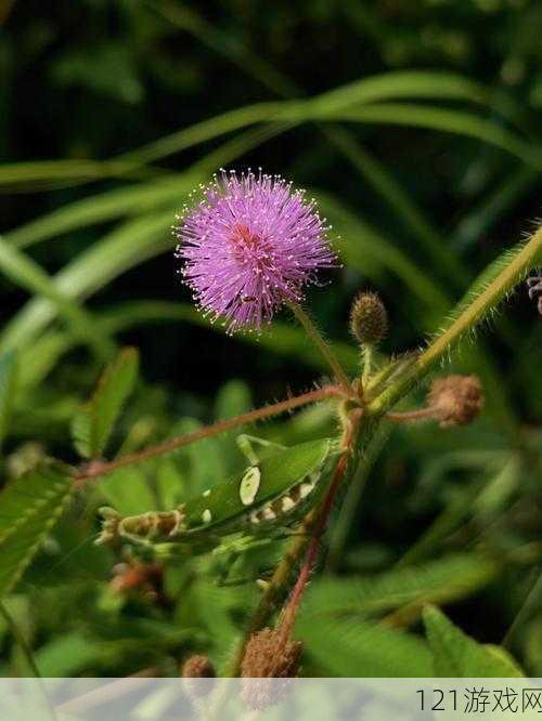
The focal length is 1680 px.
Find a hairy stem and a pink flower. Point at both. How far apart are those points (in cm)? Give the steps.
Hairy stem: at (296, 555), depth ≈ 20.0 cm
Pink flower: at (250, 248), depth ≈ 20.7 cm
Gap across the image ≈ 3.8 cm
Depth gap = 20.7 − 20.0 = 0.7 cm
Distance = √(gap across the image² + depth gap²) = √(3.8² + 0.7²) = 3.9 cm
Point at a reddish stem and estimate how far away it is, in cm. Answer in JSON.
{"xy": [207, 433], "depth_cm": 20.7}
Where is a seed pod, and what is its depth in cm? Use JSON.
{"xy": [268, 667], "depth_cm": 18.1}
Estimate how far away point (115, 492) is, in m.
0.268
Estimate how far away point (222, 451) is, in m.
0.285
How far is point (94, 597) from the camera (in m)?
0.281
